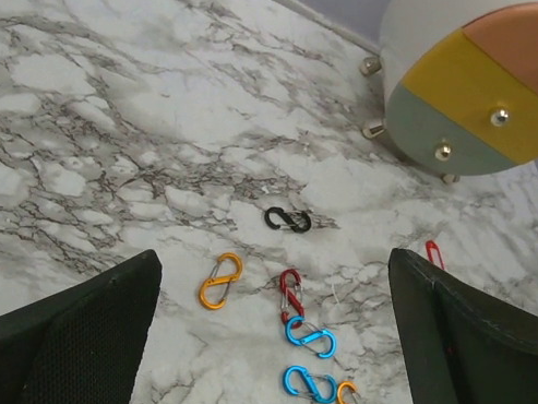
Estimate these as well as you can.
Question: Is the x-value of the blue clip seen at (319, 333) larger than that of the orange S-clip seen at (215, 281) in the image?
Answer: yes

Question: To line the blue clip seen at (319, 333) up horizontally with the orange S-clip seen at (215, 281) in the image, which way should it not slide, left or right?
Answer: right

